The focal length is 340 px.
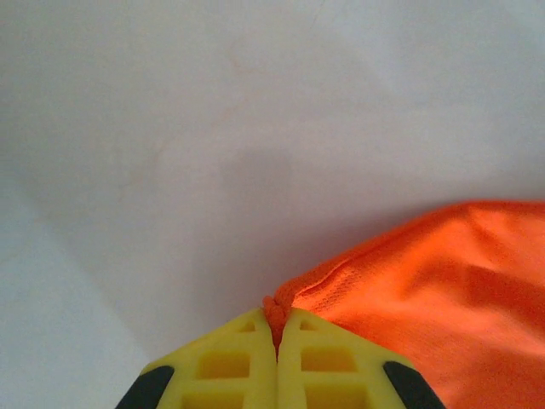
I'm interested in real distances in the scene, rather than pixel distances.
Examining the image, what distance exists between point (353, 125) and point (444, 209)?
54mm

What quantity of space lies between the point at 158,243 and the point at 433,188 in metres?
0.119

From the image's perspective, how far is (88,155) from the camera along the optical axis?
13.4cm

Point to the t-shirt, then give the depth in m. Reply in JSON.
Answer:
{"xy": [443, 290], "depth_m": 0.151}

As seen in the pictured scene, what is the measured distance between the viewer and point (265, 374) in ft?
0.199

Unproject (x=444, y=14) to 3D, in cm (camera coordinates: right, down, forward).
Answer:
(7.1, -7.8, 13.7)

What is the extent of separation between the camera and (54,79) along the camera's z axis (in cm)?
13.0

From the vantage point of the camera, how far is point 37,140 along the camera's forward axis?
132 millimetres

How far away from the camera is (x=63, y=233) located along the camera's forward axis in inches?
5.36

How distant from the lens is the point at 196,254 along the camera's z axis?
0.460ft

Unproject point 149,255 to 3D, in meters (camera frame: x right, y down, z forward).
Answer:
(-0.051, 0.021, 0.139)

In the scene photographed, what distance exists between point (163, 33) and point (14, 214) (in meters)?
0.094

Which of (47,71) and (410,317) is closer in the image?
(47,71)

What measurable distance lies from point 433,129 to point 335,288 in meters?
0.078

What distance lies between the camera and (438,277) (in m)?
0.150

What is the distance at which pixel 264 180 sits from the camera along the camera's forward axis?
0.139 m
